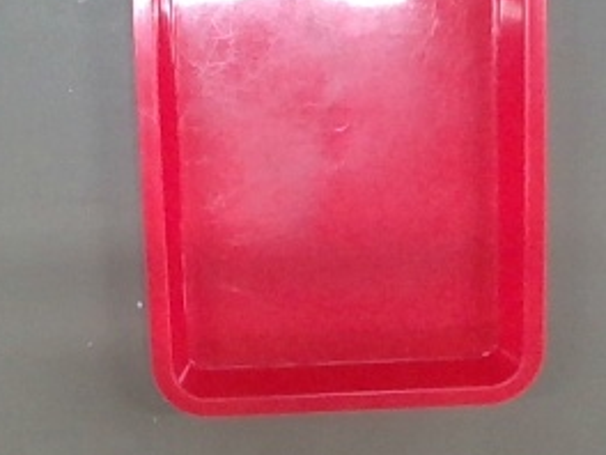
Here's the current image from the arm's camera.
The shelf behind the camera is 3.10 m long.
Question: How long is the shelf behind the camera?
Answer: 3.10 m

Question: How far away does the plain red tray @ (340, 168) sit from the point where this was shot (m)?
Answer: 0.612 m.

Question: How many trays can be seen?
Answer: One

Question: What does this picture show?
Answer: An empty, shiny red tray with rounded corners and a scuffed base rests on a plain grey surface, with its top end out of view.

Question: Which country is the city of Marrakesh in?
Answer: Morocco

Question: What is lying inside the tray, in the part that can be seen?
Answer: Nothing, it looks empty

